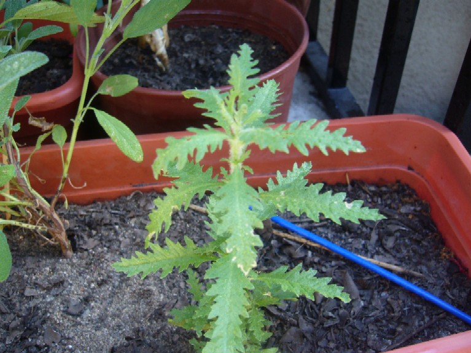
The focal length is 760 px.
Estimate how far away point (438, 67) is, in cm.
72.7
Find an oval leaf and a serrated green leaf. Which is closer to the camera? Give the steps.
Oval leaf: pixel (121, 135), depth ≈ 52.2 cm
Serrated green leaf: pixel (311, 199), depth ≈ 44.9 cm
Depths: 44.9 < 52.2
Closer to the camera: serrated green leaf
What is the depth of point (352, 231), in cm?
61.8
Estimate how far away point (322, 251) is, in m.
0.605
